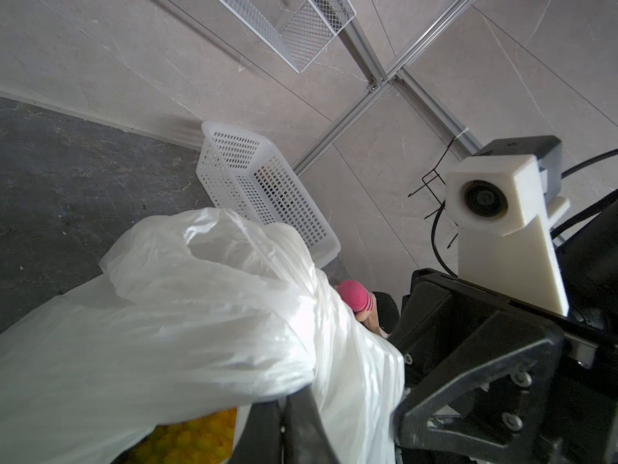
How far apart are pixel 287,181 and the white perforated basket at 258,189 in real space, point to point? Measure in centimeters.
Close to 8.5 centimeters.
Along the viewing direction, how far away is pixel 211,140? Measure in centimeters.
That's 48.1 centimeters.
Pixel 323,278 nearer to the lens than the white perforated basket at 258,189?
yes
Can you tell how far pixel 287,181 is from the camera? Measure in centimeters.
Pixel 287,181 sits about 68.5 centimeters away.
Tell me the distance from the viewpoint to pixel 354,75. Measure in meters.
0.784 meters.
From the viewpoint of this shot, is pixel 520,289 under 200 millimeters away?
yes
